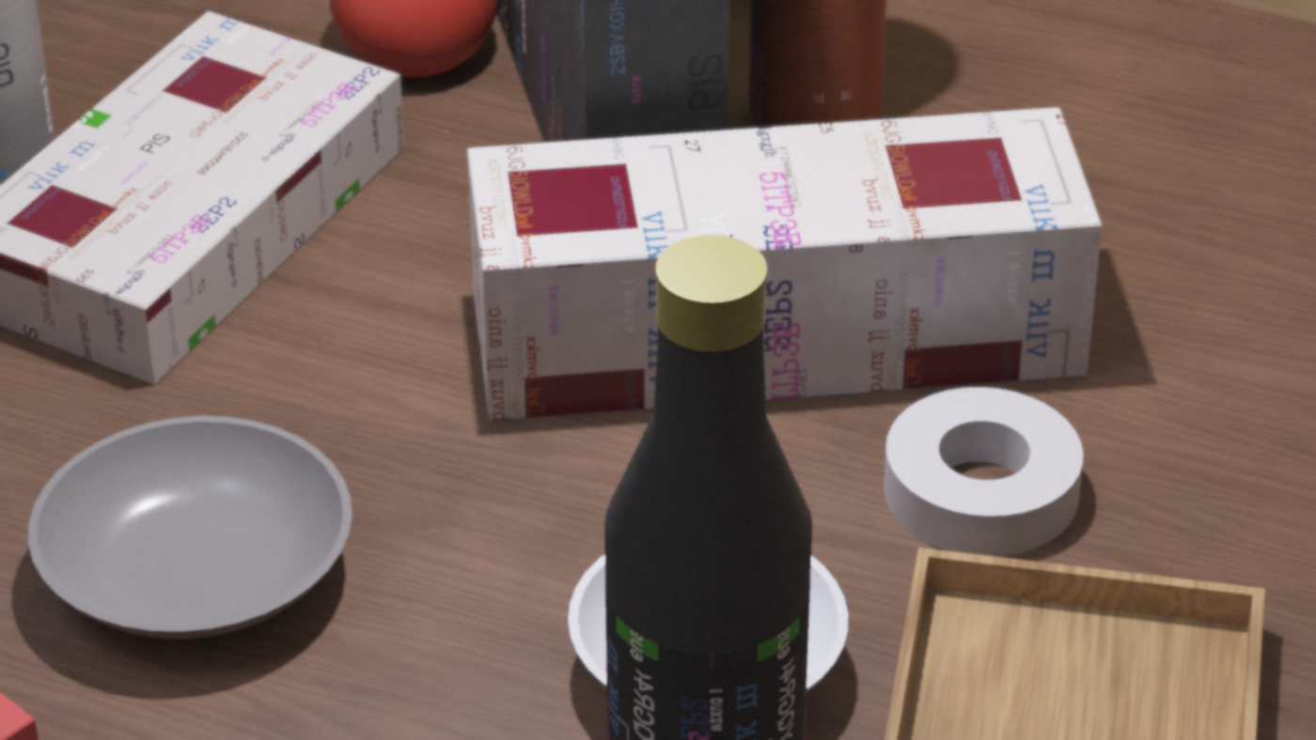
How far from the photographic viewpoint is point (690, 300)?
0.929 meters

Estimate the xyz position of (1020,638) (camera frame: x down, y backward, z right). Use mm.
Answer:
(89, -1156, 121)

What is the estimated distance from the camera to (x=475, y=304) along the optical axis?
1296 mm

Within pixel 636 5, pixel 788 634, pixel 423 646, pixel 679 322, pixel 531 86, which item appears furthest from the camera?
pixel 531 86

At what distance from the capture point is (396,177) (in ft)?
4.468

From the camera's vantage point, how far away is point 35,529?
116.8 centimetres

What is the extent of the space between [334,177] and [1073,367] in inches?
11.56

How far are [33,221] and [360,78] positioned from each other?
147 mm

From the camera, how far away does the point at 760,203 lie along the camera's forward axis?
1232 mm

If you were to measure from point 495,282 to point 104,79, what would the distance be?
0.923 feet

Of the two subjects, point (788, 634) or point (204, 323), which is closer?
point (788, 634)

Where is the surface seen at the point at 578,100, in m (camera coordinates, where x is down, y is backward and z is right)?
(-0.100, -1.286, -0.029)

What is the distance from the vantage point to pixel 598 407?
1.249 metres

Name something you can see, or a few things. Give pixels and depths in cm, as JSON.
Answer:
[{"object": "bowl", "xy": [190, 526], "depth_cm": 119.8}]

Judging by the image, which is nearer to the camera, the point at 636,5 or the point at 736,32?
the point at 636,5

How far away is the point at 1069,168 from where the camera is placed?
49.12 inches

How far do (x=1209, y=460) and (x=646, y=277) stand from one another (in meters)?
0.210

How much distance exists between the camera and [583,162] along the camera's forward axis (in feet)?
4.103
